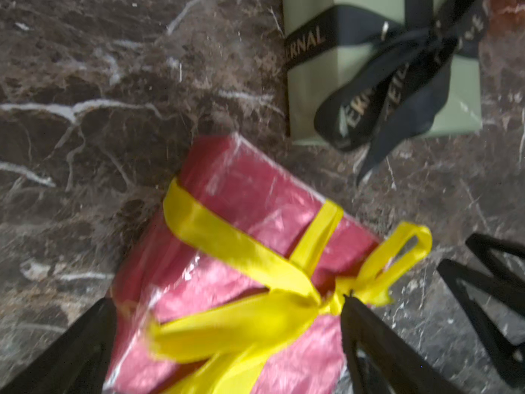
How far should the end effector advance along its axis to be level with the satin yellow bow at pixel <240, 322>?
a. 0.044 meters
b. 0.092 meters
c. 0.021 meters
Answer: c
